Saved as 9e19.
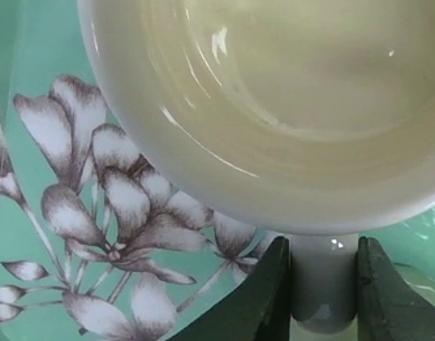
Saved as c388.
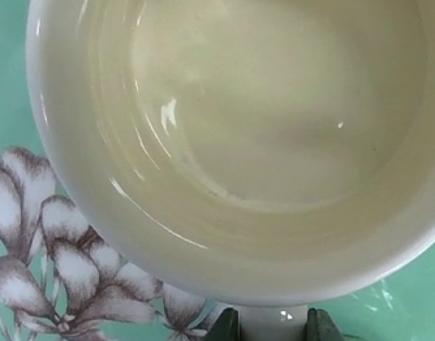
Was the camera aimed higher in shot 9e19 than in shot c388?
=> no
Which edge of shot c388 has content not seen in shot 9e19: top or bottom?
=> top
